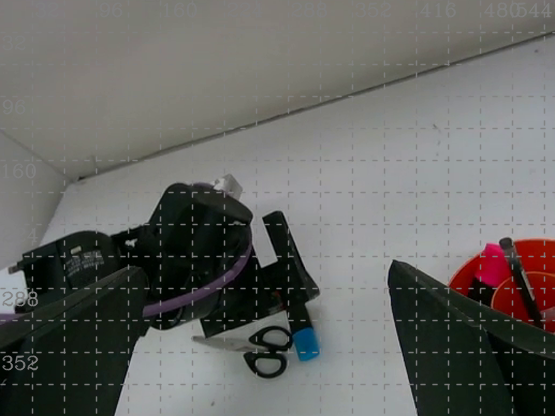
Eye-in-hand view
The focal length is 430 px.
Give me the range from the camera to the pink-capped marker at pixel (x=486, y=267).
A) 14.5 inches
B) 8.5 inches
A

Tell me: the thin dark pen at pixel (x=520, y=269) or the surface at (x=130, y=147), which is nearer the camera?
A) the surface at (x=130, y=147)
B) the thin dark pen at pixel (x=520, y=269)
B

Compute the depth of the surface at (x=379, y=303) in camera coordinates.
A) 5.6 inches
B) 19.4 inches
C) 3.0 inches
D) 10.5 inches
B

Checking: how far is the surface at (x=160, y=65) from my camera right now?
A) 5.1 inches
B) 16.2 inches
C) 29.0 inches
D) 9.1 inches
C

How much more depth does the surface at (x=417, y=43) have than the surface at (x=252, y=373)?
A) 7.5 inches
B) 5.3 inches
B

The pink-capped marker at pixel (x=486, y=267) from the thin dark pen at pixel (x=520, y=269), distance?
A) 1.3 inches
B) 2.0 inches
B

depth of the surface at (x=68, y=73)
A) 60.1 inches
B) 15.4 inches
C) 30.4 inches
C

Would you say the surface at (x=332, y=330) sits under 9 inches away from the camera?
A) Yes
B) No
B

